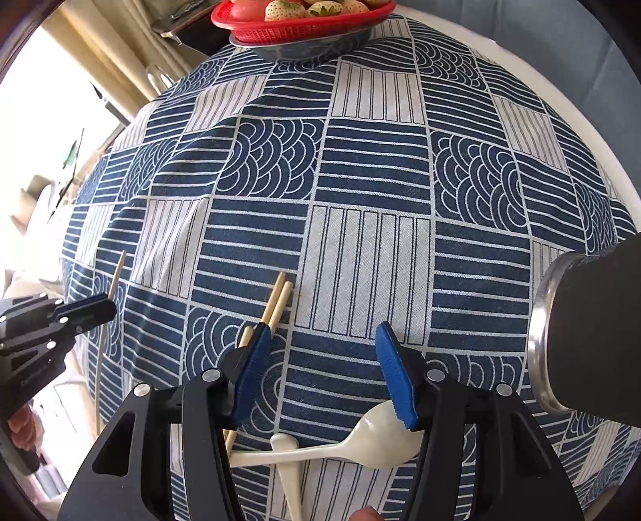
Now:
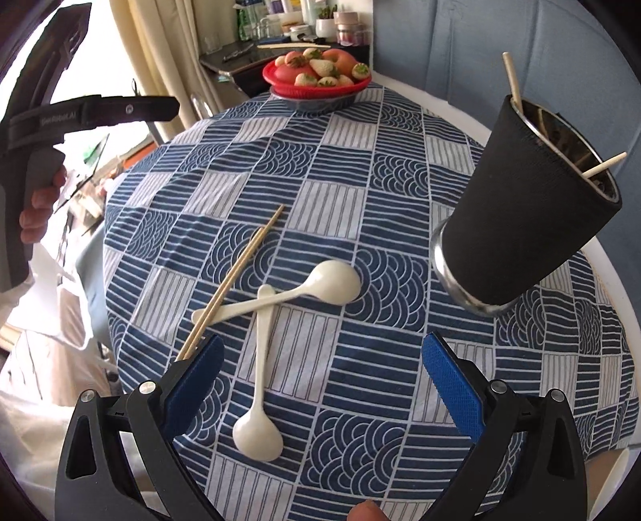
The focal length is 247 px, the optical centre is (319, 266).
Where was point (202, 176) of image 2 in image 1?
[145, 211]
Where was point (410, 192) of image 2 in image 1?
[501, 221]
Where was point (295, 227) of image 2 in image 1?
[310, 322]
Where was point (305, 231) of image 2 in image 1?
[330, 331]
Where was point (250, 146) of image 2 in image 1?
[208, 140]
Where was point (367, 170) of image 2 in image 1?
[425, 173]
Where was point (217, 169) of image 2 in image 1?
[164, 194]
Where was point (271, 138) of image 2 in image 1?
[241, 117]
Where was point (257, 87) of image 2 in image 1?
[217, 40]
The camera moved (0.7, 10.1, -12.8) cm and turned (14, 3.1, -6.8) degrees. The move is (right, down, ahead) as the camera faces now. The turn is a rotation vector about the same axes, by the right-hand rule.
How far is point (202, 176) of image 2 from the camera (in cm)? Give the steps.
Same point in image 1: (145, 211)
Lens distortion: too large to triangulate
Estimated depth ≈ 30.1 cm
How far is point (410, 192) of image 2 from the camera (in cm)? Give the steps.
Same point in image 1: (501, 221)
Lens distortion: too large to triangulate
Estimated depth ≈ 26.1 cm
